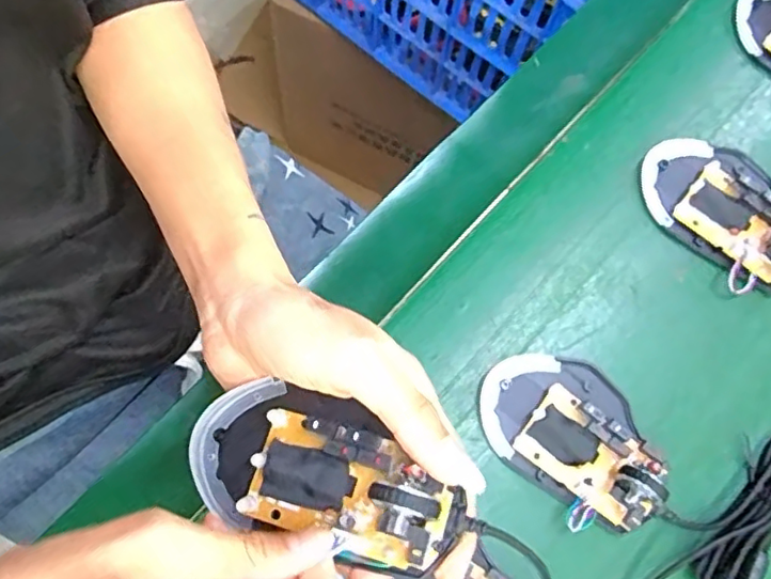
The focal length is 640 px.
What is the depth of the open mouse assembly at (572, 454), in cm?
34.8
